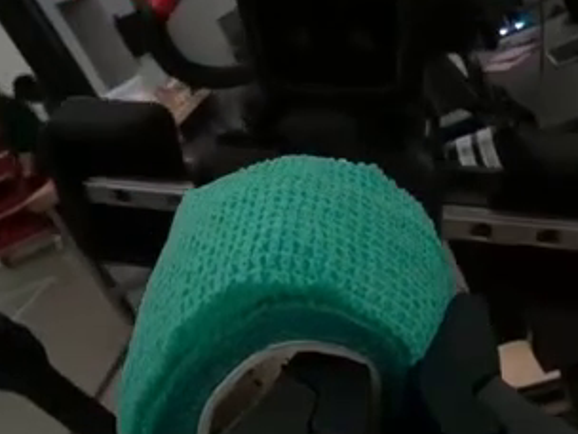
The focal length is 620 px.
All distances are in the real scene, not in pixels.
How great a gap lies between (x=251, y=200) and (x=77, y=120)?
0.123 meters

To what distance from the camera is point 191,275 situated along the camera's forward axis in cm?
8.9

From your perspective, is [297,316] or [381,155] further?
[381,155]

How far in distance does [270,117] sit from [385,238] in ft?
0.377

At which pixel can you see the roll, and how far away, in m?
(288, 240), 0.087 m

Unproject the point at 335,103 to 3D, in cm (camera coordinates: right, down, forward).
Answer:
(1.5, -3.6, 19.7)

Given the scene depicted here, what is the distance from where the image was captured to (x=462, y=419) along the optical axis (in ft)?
0.203

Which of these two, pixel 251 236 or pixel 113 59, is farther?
pixel 113 59

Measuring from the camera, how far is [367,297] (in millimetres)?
83

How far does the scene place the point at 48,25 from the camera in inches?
23.98

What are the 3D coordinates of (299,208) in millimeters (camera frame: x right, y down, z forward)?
(2, -1, 92)

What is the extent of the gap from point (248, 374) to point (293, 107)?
12.8 centimetres

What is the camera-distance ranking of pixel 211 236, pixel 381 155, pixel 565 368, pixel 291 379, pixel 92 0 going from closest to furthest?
1. pixel 291 379
2. pixel 211 236
3. pixel 381 155
4. pixel 565 368
5. pixel 92 0

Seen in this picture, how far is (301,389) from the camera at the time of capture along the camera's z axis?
69 millimetres

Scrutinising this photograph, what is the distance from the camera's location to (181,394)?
0.083 m

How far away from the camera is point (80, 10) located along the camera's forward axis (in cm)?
495.1

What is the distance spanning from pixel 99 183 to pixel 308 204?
128 millimetres

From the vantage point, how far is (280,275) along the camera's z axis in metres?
0.082
